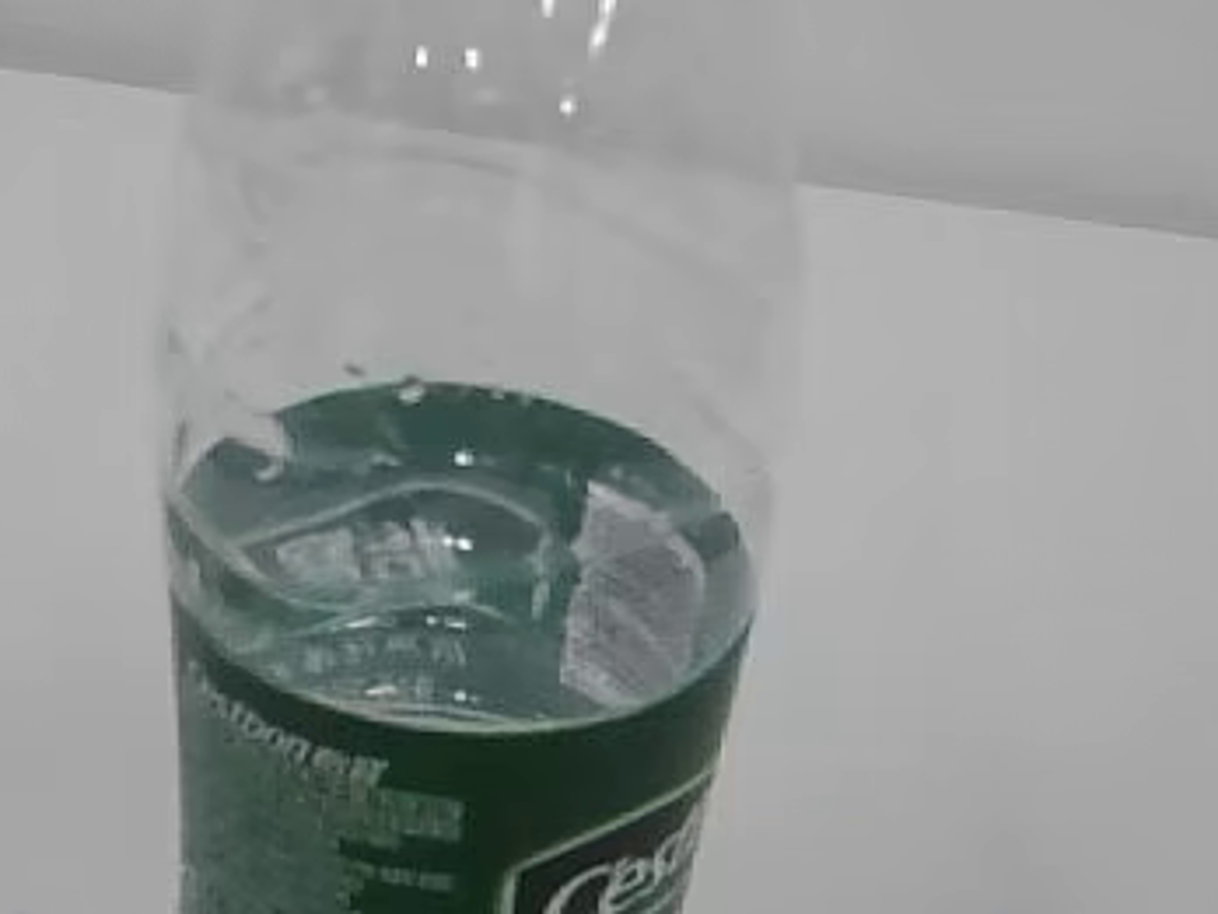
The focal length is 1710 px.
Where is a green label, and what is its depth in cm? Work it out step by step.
Pixel: (428, 908)
Opposite edges: (186, 849), (686, 880)
Apparent span = √((686 - 186)² + (880 - 849)²) = 501 px
True span ≈ 5.2 cm
Distance from the camera = focal length × true span / apparent span = 1710 × 5.2 / 501 = 17.7 cm
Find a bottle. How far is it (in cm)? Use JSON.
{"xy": [484, 295], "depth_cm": 38.4}
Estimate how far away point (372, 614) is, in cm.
14.7
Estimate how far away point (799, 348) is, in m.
0.377
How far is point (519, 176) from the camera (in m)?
0.433
